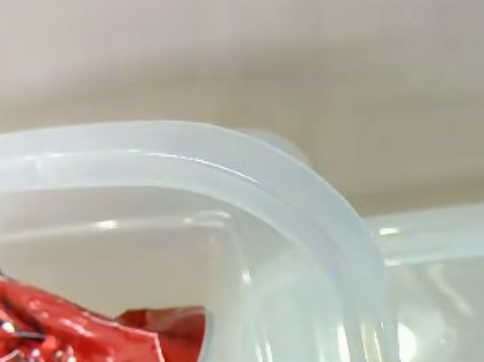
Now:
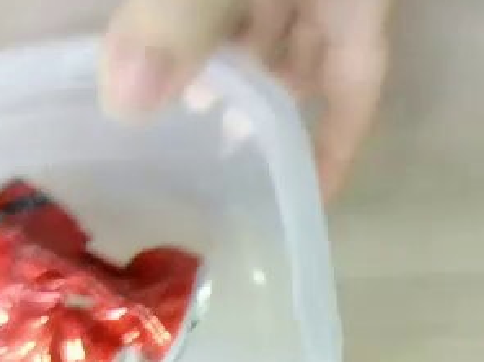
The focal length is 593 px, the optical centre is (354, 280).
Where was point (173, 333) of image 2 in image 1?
moved
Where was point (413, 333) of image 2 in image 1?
[368, 109]
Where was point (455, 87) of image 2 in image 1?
out of view
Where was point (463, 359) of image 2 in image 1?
[433, 141]
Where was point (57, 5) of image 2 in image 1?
out of view
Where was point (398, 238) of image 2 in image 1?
out of view
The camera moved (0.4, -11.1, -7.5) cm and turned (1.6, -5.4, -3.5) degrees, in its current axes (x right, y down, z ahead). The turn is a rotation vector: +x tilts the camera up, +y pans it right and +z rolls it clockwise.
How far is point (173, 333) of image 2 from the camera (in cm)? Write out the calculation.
Match in image 1: it moved, so can't triangulate
Depth by eye: about 20.8 cm
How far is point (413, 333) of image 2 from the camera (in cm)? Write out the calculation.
Match in image 1: (368, 109)
Lens distortion: too large to triangulate
Depth by eye: about 37.0 cm
